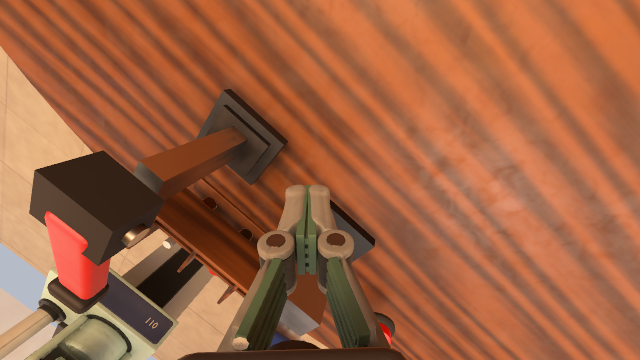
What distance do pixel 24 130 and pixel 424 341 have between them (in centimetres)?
282.1

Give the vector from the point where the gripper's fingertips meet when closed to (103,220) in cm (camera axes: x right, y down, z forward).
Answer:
(-16.3, 1.2, 5.6)

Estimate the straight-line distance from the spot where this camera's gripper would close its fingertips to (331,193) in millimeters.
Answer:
309

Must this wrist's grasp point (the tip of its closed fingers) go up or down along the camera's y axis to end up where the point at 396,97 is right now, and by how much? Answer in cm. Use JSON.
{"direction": "up", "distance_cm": 13.9}

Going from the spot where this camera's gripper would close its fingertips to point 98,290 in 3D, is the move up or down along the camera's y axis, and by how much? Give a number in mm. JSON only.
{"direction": "down", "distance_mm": 124}

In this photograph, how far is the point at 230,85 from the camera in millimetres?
408

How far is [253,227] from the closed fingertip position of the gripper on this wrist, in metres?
0.410

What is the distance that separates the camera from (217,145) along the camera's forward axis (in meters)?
0.342

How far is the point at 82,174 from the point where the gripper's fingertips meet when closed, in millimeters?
203

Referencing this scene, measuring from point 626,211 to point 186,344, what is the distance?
3268mm

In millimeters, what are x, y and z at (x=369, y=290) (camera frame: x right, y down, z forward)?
(104, 233, 514)

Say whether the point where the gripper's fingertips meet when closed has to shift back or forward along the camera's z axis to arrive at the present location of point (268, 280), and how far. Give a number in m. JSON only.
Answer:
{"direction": "back", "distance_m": 0.052}

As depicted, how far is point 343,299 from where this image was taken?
0.078 meters

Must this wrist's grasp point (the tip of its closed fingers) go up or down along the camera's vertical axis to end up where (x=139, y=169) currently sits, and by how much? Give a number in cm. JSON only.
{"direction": "up", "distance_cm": 3.1}

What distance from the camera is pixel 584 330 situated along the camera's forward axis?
426 millimetres

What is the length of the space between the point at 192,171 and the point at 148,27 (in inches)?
11.56

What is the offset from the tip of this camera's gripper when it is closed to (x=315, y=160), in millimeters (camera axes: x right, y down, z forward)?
(-1, -54, 289)

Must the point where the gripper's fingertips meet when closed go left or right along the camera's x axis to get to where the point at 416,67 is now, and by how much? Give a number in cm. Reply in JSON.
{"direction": "right", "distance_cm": 13.8}

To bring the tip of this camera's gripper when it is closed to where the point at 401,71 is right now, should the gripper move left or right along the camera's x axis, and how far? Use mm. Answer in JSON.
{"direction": "right", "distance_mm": 119}

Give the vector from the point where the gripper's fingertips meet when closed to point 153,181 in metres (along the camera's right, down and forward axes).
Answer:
(-0.168, -0.018, 0.120)
